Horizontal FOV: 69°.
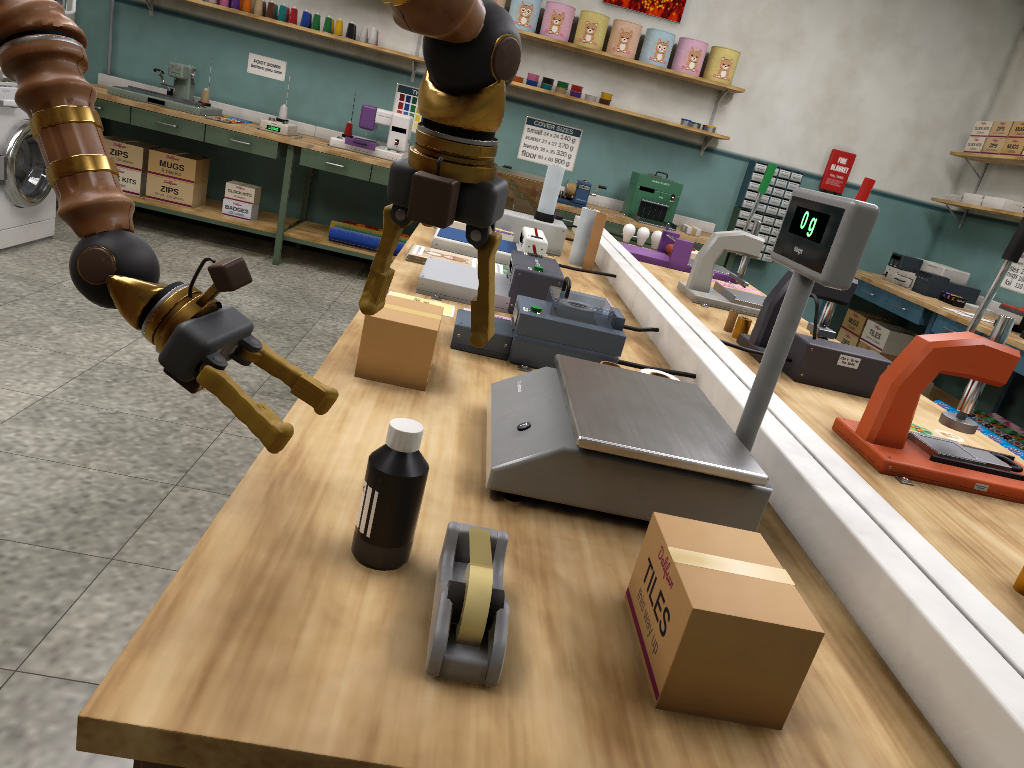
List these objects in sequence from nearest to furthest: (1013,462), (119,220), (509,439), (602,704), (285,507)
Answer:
(602,704)
(119,220)
(285,507)
(509,439)
(1013,462)

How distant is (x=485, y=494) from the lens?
2.884 feet

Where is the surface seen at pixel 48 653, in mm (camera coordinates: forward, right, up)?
(1543, -960, -558)

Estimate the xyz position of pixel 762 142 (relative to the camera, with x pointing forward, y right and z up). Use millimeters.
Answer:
(5454, 1833, 1767)

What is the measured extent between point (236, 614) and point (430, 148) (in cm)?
39.4

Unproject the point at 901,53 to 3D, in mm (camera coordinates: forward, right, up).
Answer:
(5276, 2757, 2340)

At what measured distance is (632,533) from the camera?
2.869 ft

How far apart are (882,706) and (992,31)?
6.148 meters

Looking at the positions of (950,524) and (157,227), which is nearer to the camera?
(950,524)

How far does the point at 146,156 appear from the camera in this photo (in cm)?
487.3

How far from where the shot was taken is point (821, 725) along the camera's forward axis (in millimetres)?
633

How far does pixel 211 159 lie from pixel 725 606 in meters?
5.646

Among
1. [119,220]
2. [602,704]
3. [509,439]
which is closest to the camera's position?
[602,704]

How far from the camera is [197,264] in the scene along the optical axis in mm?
4544

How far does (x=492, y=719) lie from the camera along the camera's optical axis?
55.2 cm

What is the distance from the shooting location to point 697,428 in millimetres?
956

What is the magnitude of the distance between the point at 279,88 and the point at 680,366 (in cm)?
466.1

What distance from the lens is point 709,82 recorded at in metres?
5.083

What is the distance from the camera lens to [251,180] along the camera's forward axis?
5451mm

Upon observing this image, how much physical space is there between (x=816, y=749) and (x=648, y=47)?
5179mm

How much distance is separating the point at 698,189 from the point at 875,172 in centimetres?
132.1

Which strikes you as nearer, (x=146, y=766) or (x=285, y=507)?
(x=146, y=766)
